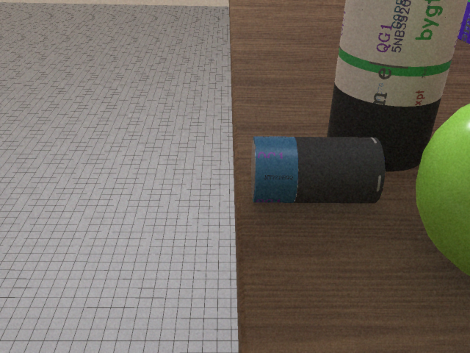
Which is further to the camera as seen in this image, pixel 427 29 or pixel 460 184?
pixel 427 29

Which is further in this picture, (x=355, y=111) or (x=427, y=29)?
(x=355, y=111)

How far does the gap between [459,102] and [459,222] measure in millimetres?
221

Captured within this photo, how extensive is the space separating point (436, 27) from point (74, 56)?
3.30 m

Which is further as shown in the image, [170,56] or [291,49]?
[170,56]

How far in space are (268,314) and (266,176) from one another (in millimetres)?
66

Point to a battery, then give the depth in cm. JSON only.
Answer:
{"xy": [316, 170], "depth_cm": 22.0}

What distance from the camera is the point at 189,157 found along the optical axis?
208.2 centimetres

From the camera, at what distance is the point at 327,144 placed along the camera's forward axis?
0.740 feet

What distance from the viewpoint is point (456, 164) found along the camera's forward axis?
168 mm

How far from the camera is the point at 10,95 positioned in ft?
8.59

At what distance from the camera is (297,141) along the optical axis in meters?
0.23

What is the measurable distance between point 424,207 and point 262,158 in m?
0.07

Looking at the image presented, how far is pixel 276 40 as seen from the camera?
485mm

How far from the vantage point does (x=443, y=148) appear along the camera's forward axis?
0.18 metres

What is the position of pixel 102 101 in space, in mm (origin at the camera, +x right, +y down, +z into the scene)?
(-722, -406, 2576)

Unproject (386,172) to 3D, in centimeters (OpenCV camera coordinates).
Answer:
(8.6, -0.2, 26.8)

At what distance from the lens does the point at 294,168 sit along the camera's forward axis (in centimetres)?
22.0
